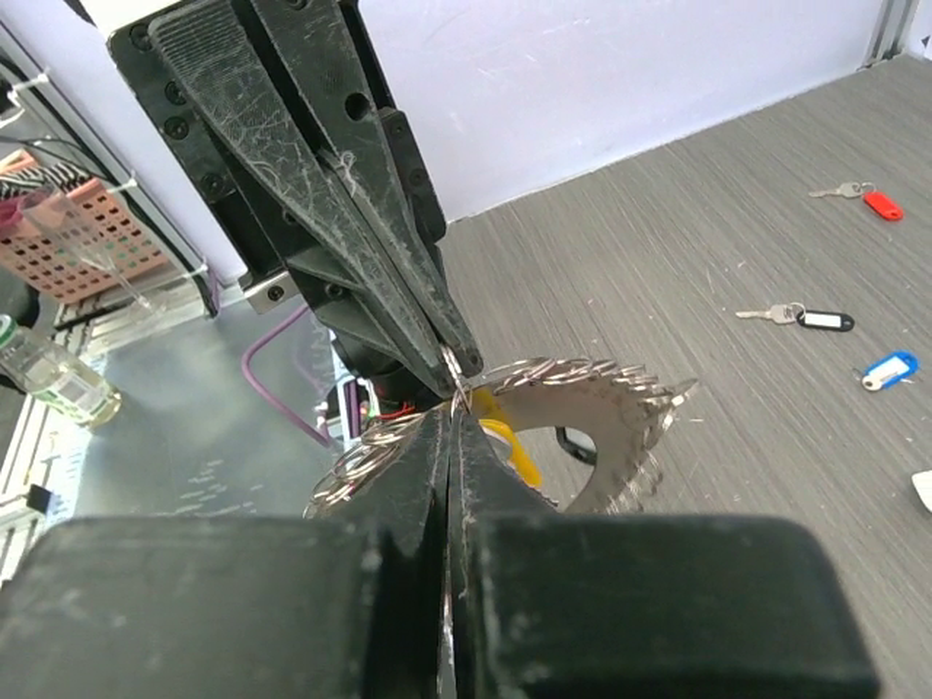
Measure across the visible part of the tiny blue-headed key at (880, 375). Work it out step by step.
True size ~ 5.2 cm
Edge pixels: (863, 386), (913, 356)
Size in pixels = sqrt((913 - 863)**2 + (386 - 356)**2) = 58 px
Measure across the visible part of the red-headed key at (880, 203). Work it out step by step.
True size ~ 4.5 cm
Edge pixels: (867, 192), (899, 219)
Size in pixels = sqrt((899 - 867)**2 + (219 - 192)**2) = 42 px
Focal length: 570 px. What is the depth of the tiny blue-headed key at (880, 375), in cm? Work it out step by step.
Depth = focal length * true size / size in pixels = 570 * 5.2 / 58 = 51.1 cm
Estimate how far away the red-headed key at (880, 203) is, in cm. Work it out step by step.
Depth = focal length * true size / size in pixels = 570 * 4.5 / 42 = 61.1 cm
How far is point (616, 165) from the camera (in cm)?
77.5
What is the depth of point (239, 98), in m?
0.151
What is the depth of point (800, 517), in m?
0.452
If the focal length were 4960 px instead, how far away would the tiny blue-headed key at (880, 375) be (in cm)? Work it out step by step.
Depth = focal length * true size / size in pixels = 4960 * 5.2 / 58 = 444.7 cm
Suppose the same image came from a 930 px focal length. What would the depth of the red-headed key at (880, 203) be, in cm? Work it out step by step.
Depth = focal length * true size / size in pixels = 930 * 4.5 / 42 = 99.6 cm
